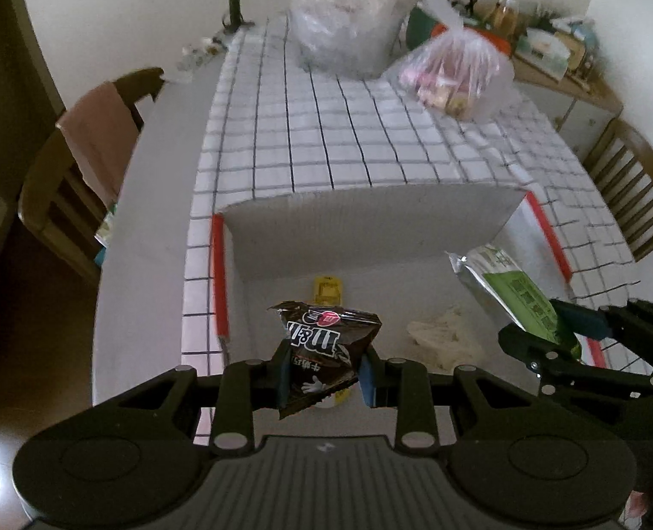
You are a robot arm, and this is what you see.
Operator: Taking 0.2 m as the threshold, is the surface at [455, 299] beyond it from the camera? Reply YES or NO.
Robot: YES
Operator: What is the Euclidean distance between the surface at [92, 438] and the surface at [265, 346]? [m] Just the number.
Robot: 0.231
Operator: Compute the norm of the vector from the surface at [455, 299] to the surface at [298, 206]. [m] Just the number.
Robot: 0.189
Operator: The surface at [522, 304] or the surface at [265, 346], farther from camera?
Robot: surface at [265, 346]
Operator: Give me the depth of the surface at [92, 438]. [m] Just the number.
Robot: 0.048
